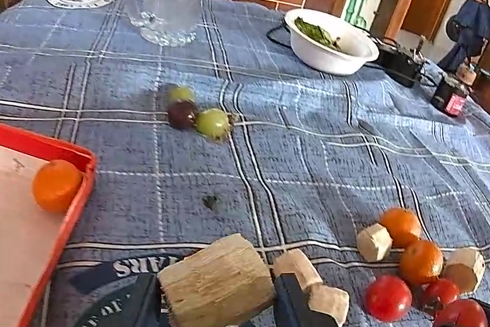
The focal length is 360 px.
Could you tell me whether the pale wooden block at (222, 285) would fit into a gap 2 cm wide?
No.

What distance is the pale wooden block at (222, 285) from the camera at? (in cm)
Approximately 11.0 cm.

